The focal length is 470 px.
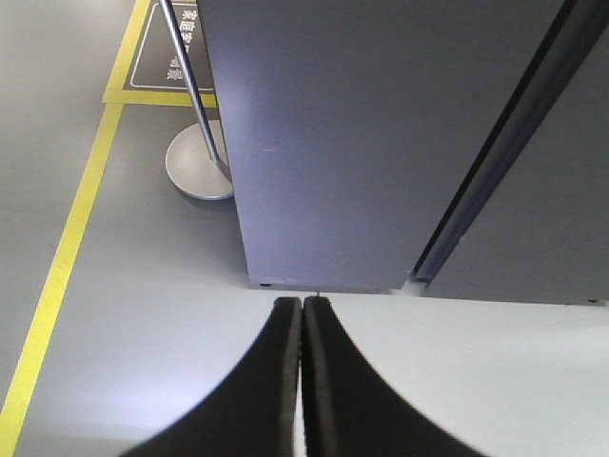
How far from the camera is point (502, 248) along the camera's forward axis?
0.900 metres

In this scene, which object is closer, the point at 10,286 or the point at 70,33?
the point at 10,286

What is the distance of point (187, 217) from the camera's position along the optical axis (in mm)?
1264

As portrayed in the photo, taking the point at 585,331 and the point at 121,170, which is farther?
the point at 121,170

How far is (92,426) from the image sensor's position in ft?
3.210

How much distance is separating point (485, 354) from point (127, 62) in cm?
138.8

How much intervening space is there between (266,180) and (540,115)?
1.292 feet

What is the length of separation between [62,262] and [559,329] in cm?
121.5

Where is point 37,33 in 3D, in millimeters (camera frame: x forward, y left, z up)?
(1642, 927, 627)

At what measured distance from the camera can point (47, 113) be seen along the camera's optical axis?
1448mm

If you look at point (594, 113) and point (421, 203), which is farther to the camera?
point (421, 203)

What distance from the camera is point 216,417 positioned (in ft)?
0.219

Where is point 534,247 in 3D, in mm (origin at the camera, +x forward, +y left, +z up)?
(886, -431, -62)

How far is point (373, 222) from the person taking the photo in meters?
0.852

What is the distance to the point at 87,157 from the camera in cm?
136.5

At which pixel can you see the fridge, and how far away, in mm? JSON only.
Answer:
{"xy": [362, 133], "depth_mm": 646}

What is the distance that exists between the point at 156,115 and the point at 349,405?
149.1cm

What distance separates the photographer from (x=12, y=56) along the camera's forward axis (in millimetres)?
1580
